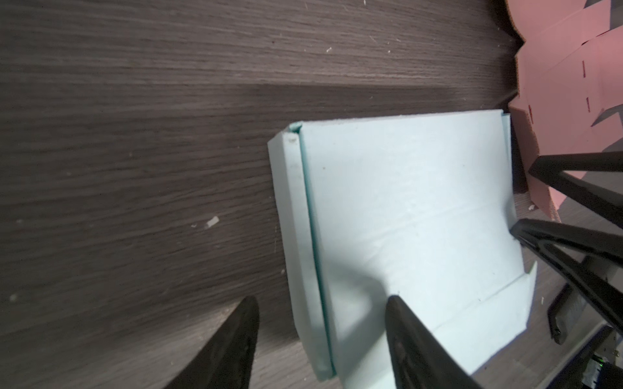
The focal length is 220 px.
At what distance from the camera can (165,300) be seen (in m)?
0.104

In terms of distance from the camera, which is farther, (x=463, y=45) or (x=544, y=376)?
(x=544, y=376)

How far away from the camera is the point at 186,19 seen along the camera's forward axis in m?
0.102

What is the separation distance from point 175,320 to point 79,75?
0.355 ft

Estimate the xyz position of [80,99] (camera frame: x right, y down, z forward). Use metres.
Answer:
(-0.098, -0.033, 0.089)

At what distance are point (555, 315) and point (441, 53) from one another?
32.6cm

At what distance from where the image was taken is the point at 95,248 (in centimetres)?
9.3

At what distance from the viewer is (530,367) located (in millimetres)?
258

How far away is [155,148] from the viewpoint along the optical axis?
10.0 cm

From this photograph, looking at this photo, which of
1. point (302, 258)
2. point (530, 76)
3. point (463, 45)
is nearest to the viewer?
point (302, 258)

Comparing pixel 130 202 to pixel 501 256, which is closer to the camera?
pixel 130 202

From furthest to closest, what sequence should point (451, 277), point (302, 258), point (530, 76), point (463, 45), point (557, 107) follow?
point (557, 107) → point (530, 76) → point (463, 45) → point (451, 277) → point (302, 258)

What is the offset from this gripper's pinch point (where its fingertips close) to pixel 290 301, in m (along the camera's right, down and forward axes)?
(-0.017, 0.014, 0.036)

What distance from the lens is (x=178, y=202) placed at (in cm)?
10.4

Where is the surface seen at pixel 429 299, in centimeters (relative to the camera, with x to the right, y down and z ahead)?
(5.5, 5.3, 10.9)

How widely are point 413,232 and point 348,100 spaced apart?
8.4 centimetres

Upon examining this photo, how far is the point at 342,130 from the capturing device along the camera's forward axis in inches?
3.58

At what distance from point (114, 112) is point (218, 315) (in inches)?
4.01

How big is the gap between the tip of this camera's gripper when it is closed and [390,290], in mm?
34

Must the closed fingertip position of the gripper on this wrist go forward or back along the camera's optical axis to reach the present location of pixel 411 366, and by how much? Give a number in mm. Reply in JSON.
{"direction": "back", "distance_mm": 24}

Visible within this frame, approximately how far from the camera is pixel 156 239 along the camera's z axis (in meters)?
0.101

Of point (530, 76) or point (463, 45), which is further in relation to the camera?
point (530, 76)

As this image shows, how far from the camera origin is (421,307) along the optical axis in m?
0.107

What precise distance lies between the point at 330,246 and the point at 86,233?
0.336 ft

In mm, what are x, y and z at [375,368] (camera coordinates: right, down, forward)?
(24, 74, 94)

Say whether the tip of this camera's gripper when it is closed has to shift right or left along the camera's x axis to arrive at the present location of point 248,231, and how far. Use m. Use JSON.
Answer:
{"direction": "left", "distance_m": 0.038}

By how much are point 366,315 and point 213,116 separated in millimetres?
113
